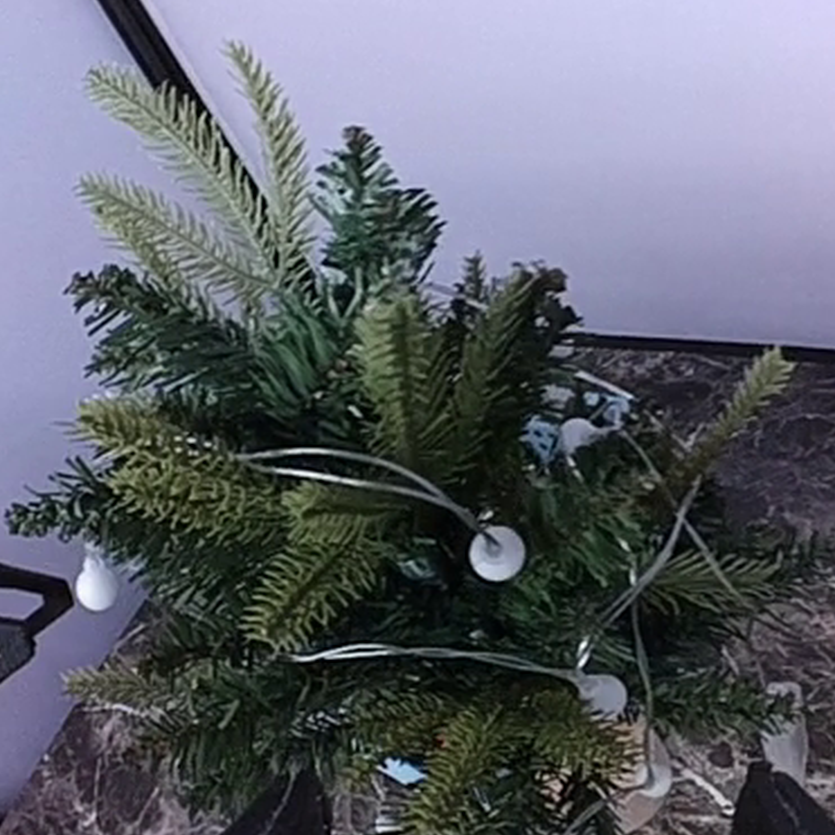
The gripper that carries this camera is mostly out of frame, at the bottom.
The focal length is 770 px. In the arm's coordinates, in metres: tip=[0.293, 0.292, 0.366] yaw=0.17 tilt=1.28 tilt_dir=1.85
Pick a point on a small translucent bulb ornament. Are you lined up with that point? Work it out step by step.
Small translucent bulb ornament: at (496, 552)
Where the gripper would land if it went straight down: below the picture
Gap right in the picture ~ -0.032 m
Gap up in the picture ~ 0.095 m
Picture right, in the arm's axes = (cos(yaw), sin(yaw)) = (cos(0.17), sin(0.17)) = (0.986, 0.169)
Picture up, in the arm's axes = (-sin(yaw), cos(yaw)) = (-0.169, 0.986)
Move = gap right * picture right + gap up * picture up = -0.032 * (0.986, 0.169) + 0.095 * (-0.169, 0.986) = (-0.048, 0.088) m
Target = tip + move = (0.293, 0.292) + (-0.048, 0.088) = (0.245, 0.380) m
Distance to move = sqrt((-0.048)**2 + 0.088**2) = 0.100 m
Lined up (within 0.02 m)? 0.100 >= 0.02, so no
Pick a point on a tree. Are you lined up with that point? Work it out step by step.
Tree: at (311, 428)
Where the gripper would land if it went straight down: below the picture
Gap right in the picture ~ -0.071 m
Gap up in the picture ~ 0.117 m
Picture right, in the arm's axes = (cos(yaw), sin(yaw)) = (cos(0.17), sin(0.17)) = (0.986, 0.169)
Picture up, in the arm's axes = (-sin(yaw), cos(yaw)) = (-0.169, 0.986)
Move = gap right * picture right + gap up * picture up = -0.071 * (0.986, 0.169) + 0.117 * (-0.169, 0.986) = (-0.090, 0.103) m
Target = tip + move = (0.293, 0.292) + (-0.090, 0.103) = (0.203, 0.395) m
Distance to move = sqrt((-0.090)**2 + 0.103**2) = 0.137 m
Lined up (within 0.02 m)? 0.137 >= 0.02, so no
